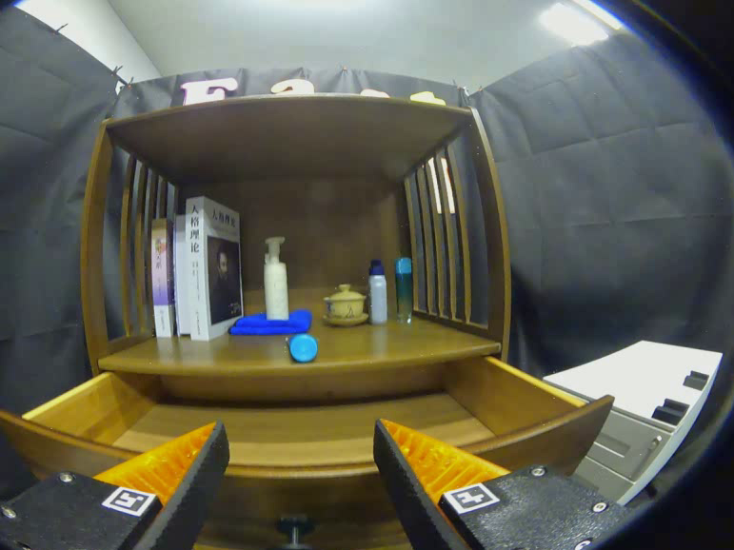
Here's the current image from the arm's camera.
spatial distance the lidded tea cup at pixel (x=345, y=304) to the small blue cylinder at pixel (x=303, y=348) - 0.237 m
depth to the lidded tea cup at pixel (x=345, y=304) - 0.570 m
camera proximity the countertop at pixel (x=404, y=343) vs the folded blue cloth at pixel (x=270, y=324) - the countertop
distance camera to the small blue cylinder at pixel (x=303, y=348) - 0.338 m
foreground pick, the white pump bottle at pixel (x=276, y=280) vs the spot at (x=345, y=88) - the white pump bottle at pixel (x=276, y=280)
